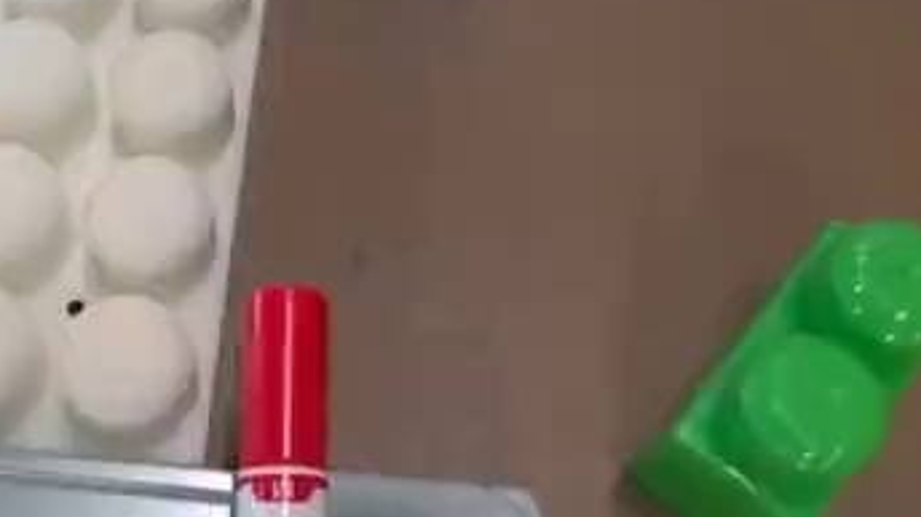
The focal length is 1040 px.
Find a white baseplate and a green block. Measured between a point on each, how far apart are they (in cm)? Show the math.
White baseplate: at (44, 424), depth ≈ 20.4 cm
Green block: at (785, 421), depth ≈ 18.2 cm
Difference in the image plane ≈ 13.7 cm
Depth difference = 20.4 - 18.2 = 2.2 cm
Total distance = √(difference in the image plane² + depth difference²) = √(13.7² + 2.2²) = 13.9 cm
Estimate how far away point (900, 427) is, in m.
0.240
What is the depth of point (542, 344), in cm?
24.4
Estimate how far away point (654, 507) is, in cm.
23.1
